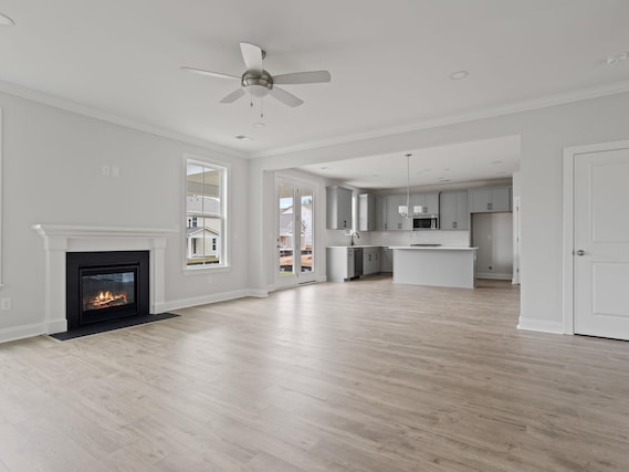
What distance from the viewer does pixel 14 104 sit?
3.74 metres

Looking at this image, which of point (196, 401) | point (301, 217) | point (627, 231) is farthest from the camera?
point (301, 217)

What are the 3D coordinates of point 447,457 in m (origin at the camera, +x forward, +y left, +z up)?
(1.81, -0.65, -1.09)

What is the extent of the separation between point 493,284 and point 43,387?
8679 mm

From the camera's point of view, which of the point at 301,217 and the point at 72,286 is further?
the point at 301,217

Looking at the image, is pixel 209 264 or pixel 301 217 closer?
pixel 209 264

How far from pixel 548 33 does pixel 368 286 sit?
6.05 m

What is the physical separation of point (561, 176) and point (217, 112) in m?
4.10

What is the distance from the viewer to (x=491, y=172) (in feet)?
28.3

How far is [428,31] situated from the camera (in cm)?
284

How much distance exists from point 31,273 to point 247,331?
2.47 m

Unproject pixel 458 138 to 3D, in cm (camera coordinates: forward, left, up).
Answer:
(478, -187, 127)

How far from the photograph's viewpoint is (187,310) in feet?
17.8

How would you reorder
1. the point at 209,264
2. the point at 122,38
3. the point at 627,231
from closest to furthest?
the point at 122,38 < the point at 627,231 < the point at 209,264

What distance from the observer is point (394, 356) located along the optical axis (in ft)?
10.9

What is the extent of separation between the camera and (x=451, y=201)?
406 inches

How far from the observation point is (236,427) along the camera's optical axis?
81.0 inches

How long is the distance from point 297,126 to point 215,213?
2.21 m

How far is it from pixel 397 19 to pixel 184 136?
3878 millimetres

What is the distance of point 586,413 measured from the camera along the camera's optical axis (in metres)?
2.28

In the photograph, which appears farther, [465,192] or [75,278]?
[465,192]

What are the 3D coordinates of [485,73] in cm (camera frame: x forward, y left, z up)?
(356, -166, 158)

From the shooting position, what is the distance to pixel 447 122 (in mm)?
4797
